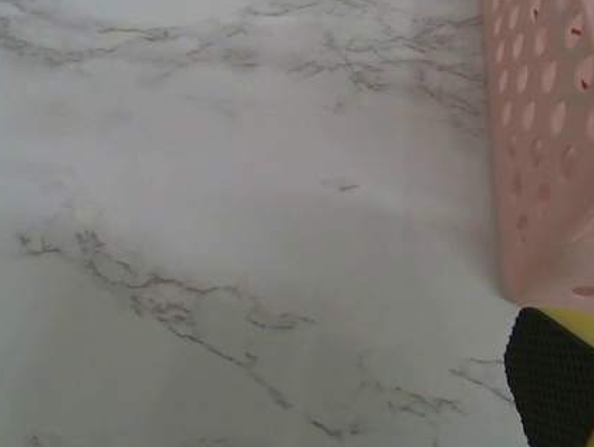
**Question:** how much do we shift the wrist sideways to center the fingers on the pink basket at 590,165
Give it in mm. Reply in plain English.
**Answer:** The off-center distance of the pink basket at 590,165 from the gripper centerline is 75mm to the right.

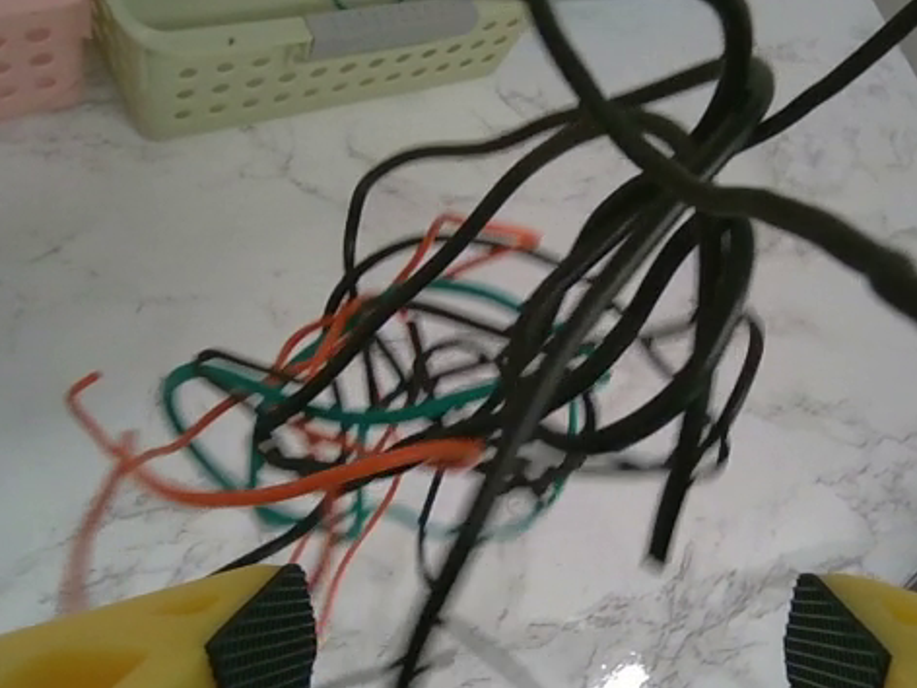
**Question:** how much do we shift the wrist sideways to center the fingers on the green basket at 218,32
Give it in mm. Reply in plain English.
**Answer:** The off-center distance of the green basket at 218,32 from the gripper centerline is 125mm to the left.

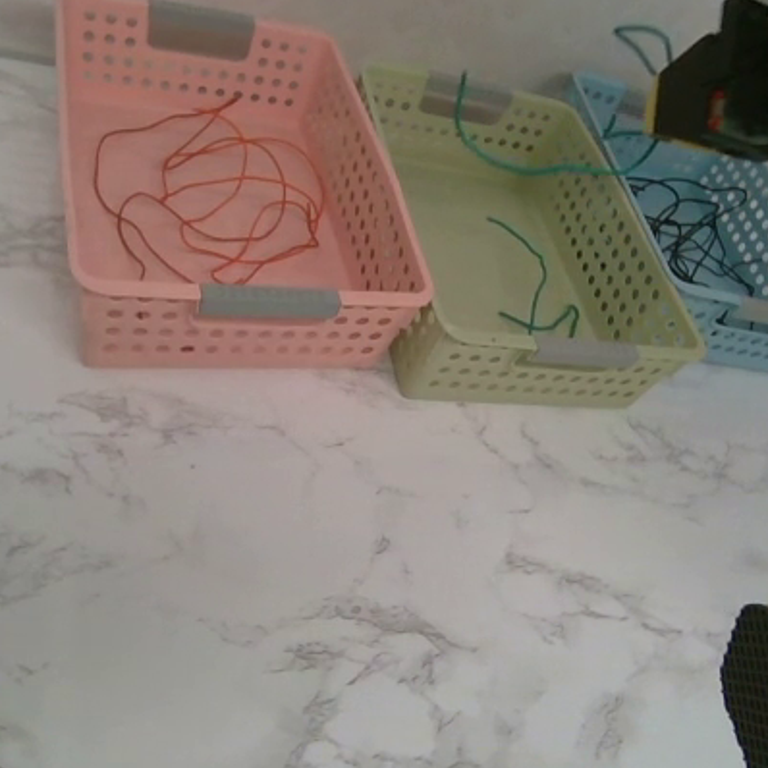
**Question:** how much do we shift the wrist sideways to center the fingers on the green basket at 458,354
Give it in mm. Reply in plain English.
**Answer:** The off-center distance of the green basket at 458,354 from the gripper centerline is 60mm to the right.

